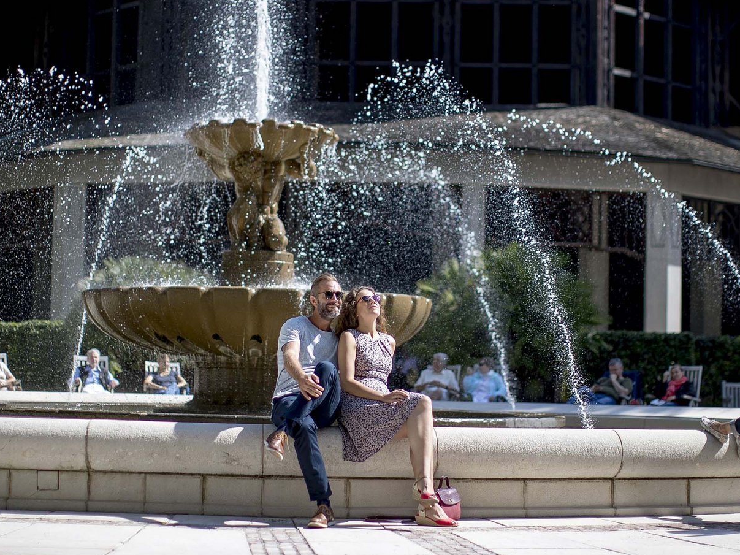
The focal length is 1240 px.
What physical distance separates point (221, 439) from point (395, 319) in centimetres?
256

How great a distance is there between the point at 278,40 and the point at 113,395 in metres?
12.9

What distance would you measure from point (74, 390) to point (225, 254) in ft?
25.0

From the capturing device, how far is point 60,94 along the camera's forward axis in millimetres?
26604

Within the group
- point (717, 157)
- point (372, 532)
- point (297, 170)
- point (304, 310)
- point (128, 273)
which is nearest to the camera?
point (372, 532)

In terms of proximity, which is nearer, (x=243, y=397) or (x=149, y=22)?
(x=243, y=397)

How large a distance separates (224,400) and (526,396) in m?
10.6

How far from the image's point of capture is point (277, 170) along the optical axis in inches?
379

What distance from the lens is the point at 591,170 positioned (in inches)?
886

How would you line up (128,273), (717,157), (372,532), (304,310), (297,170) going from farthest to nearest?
(717,157)
(128,273)
(297,170)
(304,310)
(372,532)

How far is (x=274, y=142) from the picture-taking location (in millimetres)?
9445

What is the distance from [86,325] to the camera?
19.1 meters

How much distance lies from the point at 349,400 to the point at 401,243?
1775cm

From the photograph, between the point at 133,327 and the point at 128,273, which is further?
the point at 128,273

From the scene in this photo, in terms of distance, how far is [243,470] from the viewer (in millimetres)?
6652

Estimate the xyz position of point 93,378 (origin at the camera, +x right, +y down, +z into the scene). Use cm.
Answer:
(-353, 129, 1567)

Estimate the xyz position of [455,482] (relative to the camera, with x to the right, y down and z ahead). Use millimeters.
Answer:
(476, 1135, 6846)

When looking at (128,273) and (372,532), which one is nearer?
(372,532)

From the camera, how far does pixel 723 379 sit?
67.3 feet

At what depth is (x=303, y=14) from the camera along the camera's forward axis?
23.7m

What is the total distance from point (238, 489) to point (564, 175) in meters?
16.7

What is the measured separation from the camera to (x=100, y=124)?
2375 cm

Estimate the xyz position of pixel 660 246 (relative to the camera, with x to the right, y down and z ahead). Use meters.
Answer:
(5.43, -0.57, 23.20)
